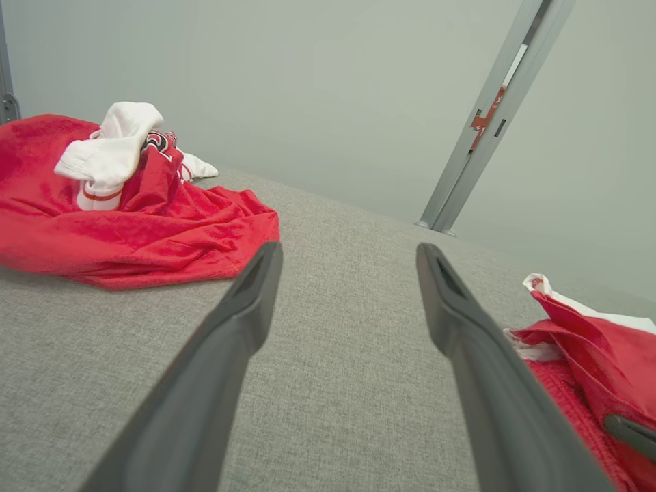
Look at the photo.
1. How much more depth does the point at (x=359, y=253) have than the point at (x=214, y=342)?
0.267 metres
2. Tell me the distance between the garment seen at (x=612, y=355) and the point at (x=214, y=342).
0.264 metres
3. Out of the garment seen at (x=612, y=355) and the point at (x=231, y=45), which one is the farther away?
the point at (x=231, y=45)
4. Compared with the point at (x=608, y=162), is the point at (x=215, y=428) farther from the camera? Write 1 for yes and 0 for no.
0
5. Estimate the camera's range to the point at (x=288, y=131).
0.695 metres
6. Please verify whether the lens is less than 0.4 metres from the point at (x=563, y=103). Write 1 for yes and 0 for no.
0
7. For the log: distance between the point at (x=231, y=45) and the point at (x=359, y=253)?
0.531 metres
